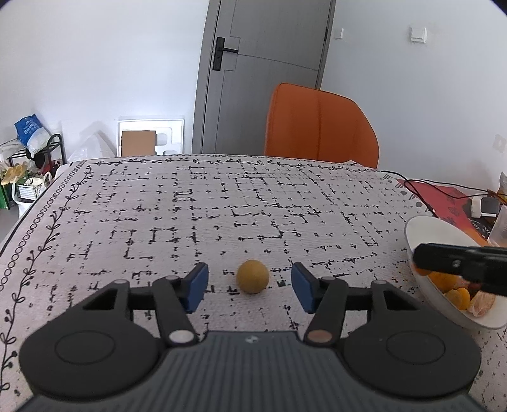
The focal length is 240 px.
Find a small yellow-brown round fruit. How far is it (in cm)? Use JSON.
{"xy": [253, 276], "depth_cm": 18.0}
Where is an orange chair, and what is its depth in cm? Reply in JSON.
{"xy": [320, 122], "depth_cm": 74.5}
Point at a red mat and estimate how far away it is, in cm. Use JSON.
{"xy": [444, 198], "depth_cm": 50.8}
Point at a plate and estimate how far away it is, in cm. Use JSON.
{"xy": [434, 231], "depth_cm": 27.0}
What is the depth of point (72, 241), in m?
0.191
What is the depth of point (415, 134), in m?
0.848
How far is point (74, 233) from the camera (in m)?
0.201
